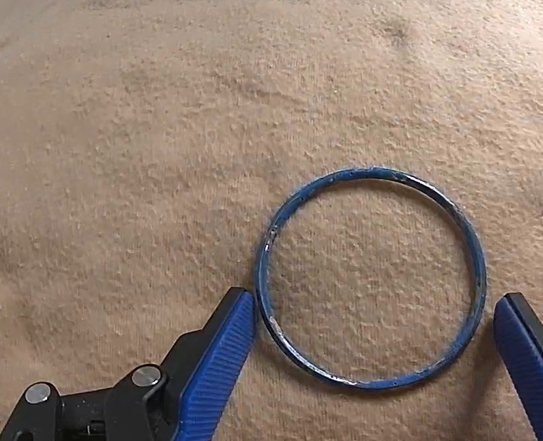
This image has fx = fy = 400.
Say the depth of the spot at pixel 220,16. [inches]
6.3
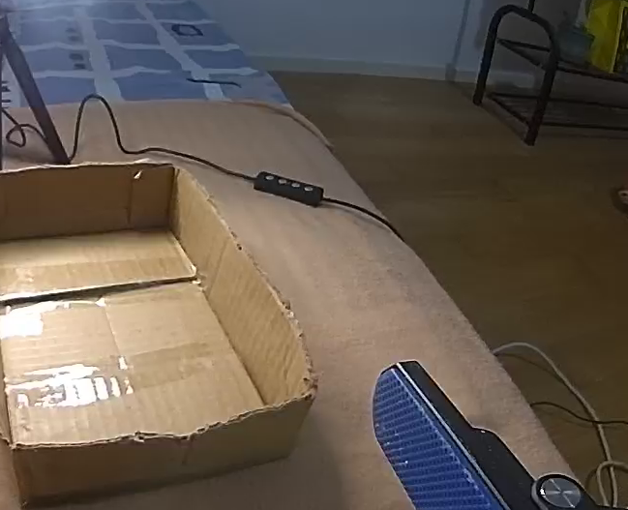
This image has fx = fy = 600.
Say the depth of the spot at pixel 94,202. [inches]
17.9
